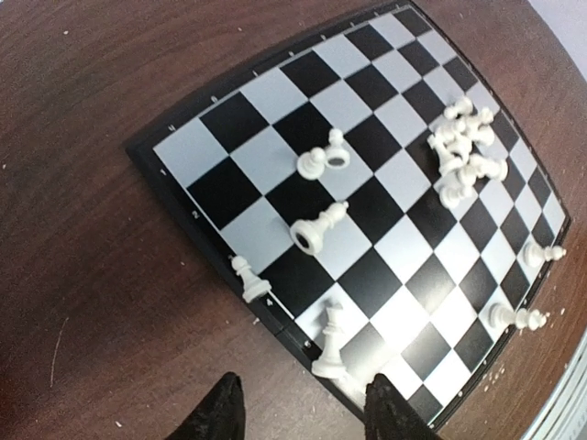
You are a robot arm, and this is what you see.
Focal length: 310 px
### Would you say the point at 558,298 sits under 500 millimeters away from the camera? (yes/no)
Yes.

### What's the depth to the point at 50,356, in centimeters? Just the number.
14.6

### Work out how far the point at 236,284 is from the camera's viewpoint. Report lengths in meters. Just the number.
0.164

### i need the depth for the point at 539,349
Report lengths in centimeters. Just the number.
22.7

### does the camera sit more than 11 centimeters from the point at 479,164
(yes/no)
Yes.

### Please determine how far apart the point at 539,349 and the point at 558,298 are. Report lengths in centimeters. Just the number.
5.8

